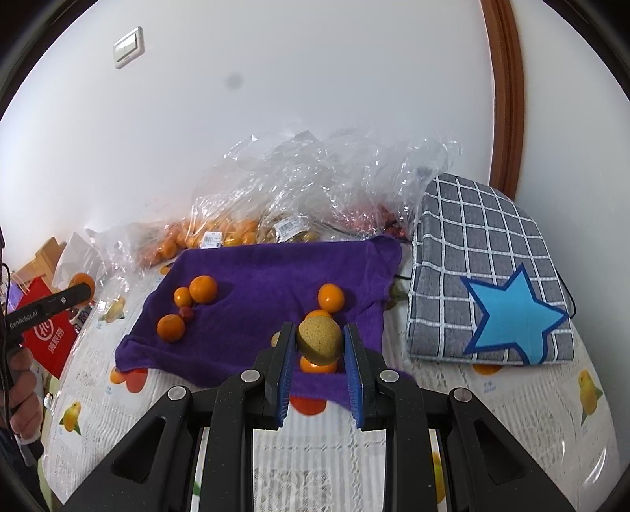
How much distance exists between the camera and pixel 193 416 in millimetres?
62

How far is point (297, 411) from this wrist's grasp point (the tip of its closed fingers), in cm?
13.8

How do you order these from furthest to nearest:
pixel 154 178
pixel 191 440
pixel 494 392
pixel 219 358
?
pixel 154 178
pixel 219 358
pixel 494 392
pixel 191 440

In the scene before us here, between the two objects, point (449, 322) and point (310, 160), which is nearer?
point (449, 322)

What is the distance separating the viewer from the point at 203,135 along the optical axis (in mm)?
411

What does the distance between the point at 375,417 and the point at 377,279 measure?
0.220 meters

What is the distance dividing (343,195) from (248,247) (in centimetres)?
17.7

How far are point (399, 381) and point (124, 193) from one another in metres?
0.718

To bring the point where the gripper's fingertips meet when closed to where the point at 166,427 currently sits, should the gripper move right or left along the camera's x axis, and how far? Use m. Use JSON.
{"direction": "left", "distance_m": 0.045}

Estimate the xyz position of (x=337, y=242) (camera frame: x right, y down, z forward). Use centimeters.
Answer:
(2.6, -3.7, 35.4)

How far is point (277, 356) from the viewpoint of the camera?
9.0cm

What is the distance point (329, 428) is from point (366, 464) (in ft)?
0.170

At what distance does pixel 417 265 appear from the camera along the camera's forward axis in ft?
0.997

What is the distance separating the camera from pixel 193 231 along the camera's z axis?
45.5 cm

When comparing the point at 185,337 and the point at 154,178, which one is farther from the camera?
the point at 154,178

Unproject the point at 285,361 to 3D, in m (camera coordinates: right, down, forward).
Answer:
(-0.013, 0.036, 0.089)

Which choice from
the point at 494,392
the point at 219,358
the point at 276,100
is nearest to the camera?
the point at 494,392

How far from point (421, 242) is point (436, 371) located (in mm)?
186

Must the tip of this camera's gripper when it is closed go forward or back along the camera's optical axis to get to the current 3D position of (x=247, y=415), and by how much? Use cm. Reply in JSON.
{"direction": "back", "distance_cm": 6.7}

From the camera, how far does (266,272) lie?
1.224 ft

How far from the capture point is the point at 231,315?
0.314 meters

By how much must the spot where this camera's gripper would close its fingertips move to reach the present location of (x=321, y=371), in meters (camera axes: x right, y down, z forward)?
(0.001, 0.062, 0.086)

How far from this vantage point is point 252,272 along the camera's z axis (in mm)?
379

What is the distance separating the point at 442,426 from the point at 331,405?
176mm

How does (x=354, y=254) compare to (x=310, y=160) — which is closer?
(x=354, y=254)

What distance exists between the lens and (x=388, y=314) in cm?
29.1

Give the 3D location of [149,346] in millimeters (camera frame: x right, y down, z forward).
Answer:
(-219, 101, 244)
